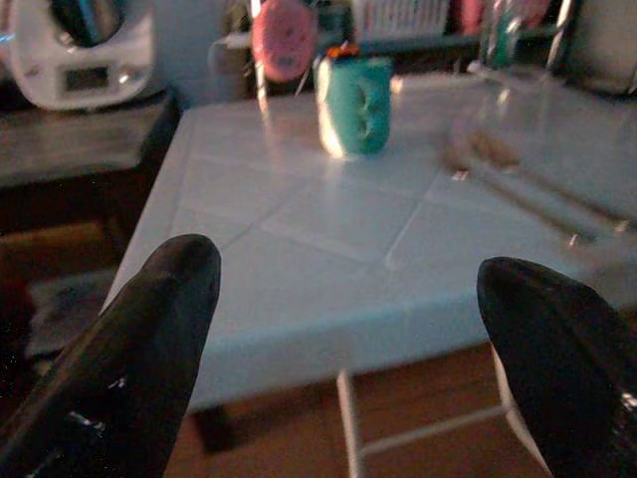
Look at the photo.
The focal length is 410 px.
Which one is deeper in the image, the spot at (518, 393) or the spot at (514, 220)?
spot at (514, 220)
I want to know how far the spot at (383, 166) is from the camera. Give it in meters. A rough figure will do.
0.40
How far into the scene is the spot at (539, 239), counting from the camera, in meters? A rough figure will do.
0.26
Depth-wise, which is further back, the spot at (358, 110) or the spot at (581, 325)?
spot at (358, 110)
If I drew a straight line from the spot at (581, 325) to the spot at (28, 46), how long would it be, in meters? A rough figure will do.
1.09
